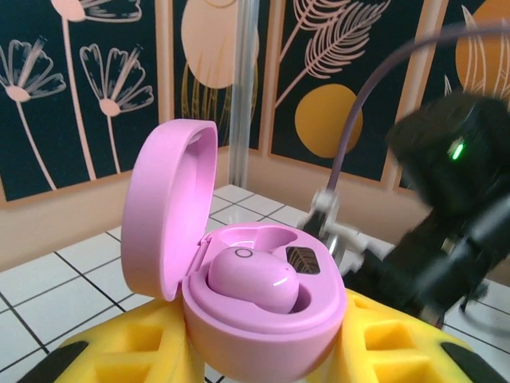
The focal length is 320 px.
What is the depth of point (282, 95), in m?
0.829
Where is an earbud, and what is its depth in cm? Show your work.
Location: (247, 274)
Edge pixels: (211, 261), (298, 292)
Size in pixels = √((298 − 211)² + (292 − 261)²) = 92 px
Physical size ≈ 2.1 cm
Distance from the camera = focal length × physical size ÷ size in pixels = 320 × 2.1 ÷ 92 = 7.3 cm
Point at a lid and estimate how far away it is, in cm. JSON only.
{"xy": [169, 199], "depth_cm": 5.9}
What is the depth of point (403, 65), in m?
0.650
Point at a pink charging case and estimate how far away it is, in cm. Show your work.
Location: (250, 343)
Edge pixels: (135, 165), (317, 366)
Size in pixels = √((317 − 135)² + (366 − 165)²) = 271 px
Physical size ≈ 5.6 cm
Distance from the camera = focal length × physical size ÷ size in pixels = 320 × 5.6 ÷ 271 = 6.6 cm
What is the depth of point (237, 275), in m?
0.069
